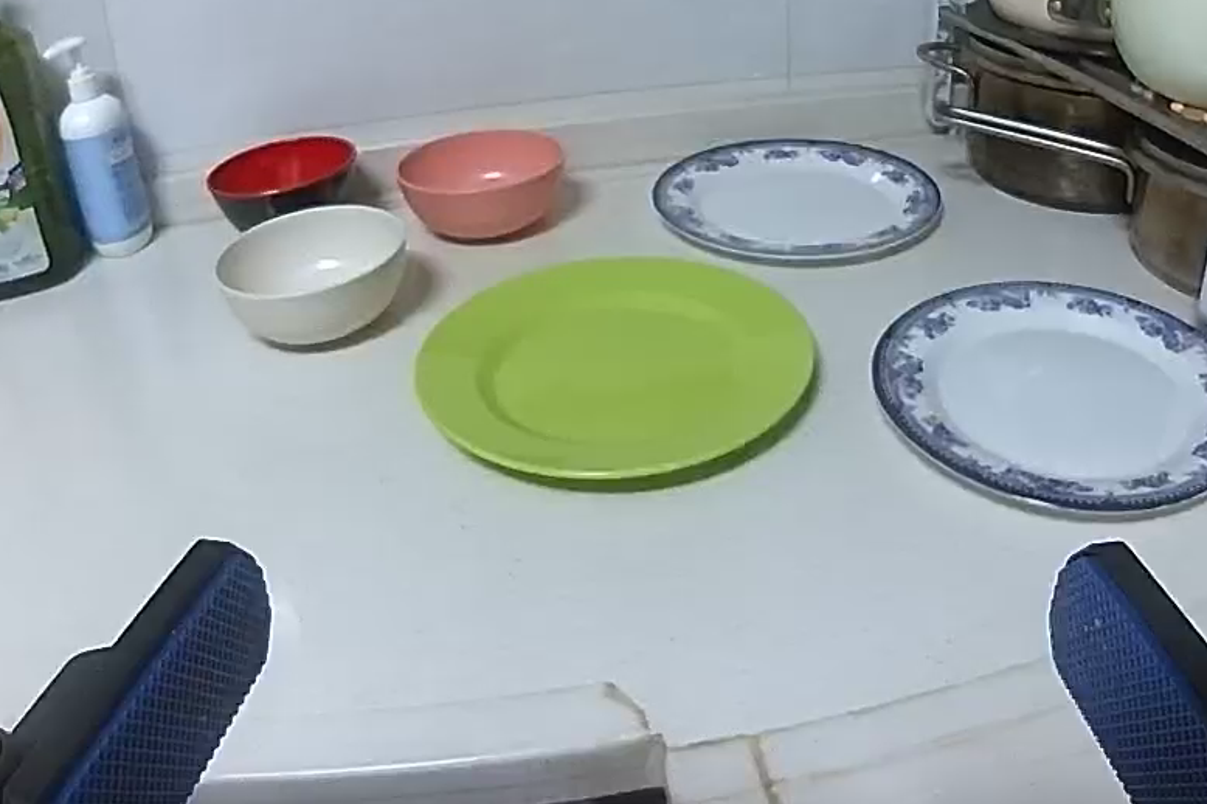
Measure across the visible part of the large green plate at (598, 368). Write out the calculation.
True span ≈ 20.8 cm
Edge pixels: (416, 371), (813, 371)
Apparent span = 813 − 416 = 397 px
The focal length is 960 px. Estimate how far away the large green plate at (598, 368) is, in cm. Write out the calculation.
Distance = focal length × true span / apparent span = 960 × 20.8 / 397 = 50.3 cm
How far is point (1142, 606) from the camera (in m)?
0.089
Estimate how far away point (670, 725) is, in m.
0.310
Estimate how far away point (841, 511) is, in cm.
40.9
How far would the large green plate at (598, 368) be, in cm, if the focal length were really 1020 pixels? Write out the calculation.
Distance = focal length × true span / apparent span = 1020 × 20.8 / 397 = 53.4 cm
